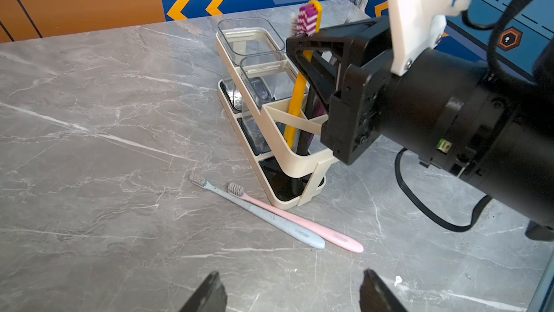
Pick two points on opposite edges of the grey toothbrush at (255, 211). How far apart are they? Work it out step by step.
Physical size: about 18.5 cm
Opposite edges: (189, 178), (324, 245)
Apparent size = sqrt((324 - 189)^2 + (245 - 178)^2) = 151 px
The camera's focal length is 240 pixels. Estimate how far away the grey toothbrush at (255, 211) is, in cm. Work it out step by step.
Depth = focal length * physical size / apparent size = 240 * 18.5 / 151 = 29.4 cm
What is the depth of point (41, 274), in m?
0.22
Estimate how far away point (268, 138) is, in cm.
26.0
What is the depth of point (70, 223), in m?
0.25
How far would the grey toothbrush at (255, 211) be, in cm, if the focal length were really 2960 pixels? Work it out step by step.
Depth = focal length * physical size / apparent size = 2960 * 18.5 / 151 = 362.6 cm
